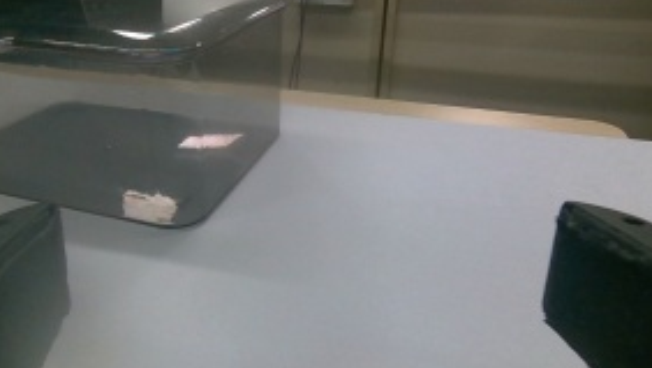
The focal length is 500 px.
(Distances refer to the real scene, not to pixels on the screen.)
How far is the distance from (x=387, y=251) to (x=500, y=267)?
0.054 metres

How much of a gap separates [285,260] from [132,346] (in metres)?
0.085

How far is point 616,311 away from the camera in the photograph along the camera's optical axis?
81mm

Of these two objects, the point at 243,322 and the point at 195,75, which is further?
the point at 195,75

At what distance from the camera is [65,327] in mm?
204

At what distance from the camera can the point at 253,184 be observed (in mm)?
322

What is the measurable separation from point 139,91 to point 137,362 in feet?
0.411

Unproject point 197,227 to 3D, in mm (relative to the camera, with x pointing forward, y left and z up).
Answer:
(275, 72, -25)

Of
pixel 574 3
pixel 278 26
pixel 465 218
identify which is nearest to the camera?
pixel 465 218

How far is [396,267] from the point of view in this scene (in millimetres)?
253

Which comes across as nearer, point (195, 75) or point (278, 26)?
point (195, 75)

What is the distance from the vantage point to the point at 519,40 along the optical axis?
57.16 inches

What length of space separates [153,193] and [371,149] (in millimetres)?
169

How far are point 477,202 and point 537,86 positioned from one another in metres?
1.324

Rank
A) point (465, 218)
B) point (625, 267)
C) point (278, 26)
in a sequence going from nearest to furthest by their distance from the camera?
1. point (625, 267)
2. point (465, 218)
3. point (278, 26)

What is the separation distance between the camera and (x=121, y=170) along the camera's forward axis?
0.857 ft

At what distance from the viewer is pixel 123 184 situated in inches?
10.44

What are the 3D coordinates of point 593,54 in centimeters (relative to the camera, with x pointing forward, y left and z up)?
(143.2, -70.2, 34.5)

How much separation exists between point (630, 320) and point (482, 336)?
0.145m

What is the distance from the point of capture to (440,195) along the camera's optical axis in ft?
1.040

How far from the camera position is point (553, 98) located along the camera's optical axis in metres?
1.511

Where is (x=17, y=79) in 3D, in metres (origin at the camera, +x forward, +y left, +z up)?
(0.250, 0.166, 0.056)

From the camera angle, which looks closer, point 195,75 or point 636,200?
point 195,75
